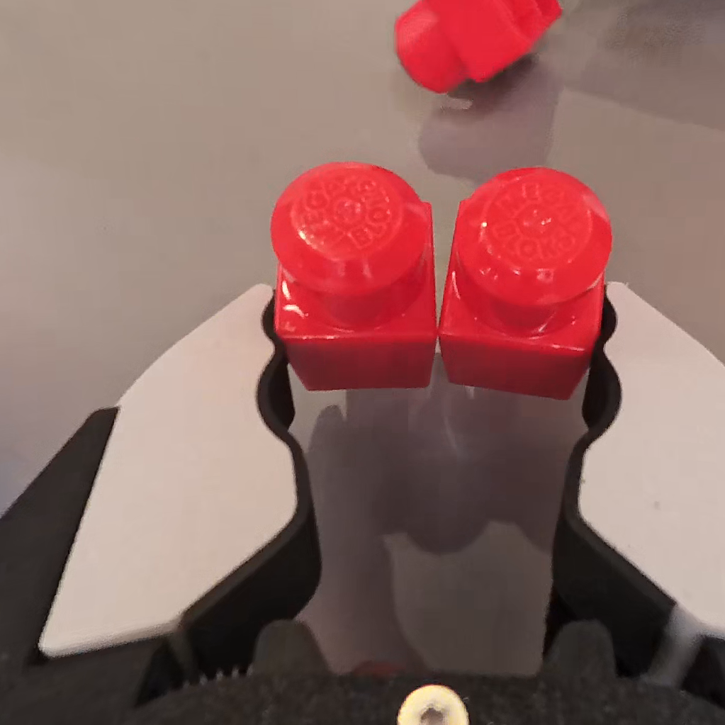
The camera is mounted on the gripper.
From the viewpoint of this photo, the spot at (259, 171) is 0.211 m away.
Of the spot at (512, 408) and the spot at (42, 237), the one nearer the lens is the spot at (512, 408).
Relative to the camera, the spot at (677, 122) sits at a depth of 0.183 m.
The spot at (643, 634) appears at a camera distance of 0.064 m.
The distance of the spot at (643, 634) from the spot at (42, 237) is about 0.224 m.
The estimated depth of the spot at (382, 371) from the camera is 0.122 m.
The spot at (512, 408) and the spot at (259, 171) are 0.125 m apart.
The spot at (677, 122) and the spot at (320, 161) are 0.129 m apart.
